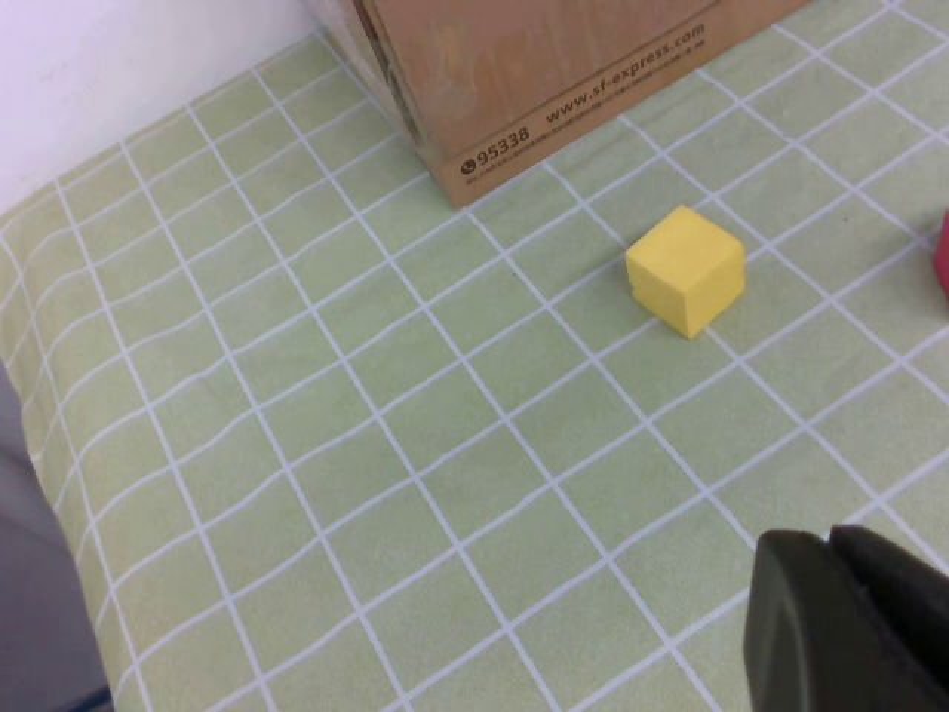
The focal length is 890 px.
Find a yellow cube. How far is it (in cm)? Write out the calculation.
Pixel: (687, 269)
Endpoints: (646, 310), (726, 230)
Size in pixels = √((726 − 646)² + (310 − 230)²) = 113 px
True size ≈ 5.0 cm
Distance from the camera = focal length × true size / size in pixels = 890 × 5.0 / 113 = 39.4 cm
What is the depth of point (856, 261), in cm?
40.2
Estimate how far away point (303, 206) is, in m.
0.512
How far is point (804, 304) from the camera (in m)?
0.398
